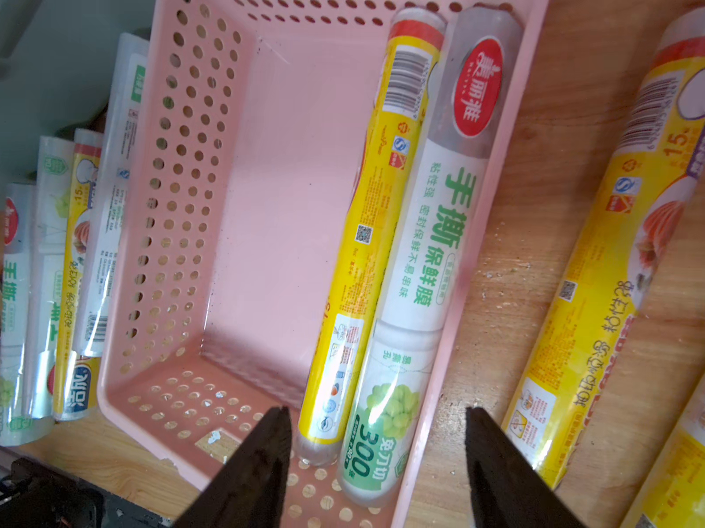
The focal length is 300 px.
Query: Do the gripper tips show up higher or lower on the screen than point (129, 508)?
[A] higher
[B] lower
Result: [A] higher
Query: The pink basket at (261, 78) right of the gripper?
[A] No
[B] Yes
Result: [A] No
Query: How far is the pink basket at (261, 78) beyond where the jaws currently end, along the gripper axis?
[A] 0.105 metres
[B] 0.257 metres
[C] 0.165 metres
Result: [B] 0.257 metres
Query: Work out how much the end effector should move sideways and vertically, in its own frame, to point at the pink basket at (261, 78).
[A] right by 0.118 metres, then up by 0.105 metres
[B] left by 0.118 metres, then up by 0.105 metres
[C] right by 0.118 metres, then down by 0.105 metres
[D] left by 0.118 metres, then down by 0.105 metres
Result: [B] left by 0.118 metres, then up by 0.105 metres
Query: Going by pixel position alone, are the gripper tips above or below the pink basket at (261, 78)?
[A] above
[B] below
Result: [B] below
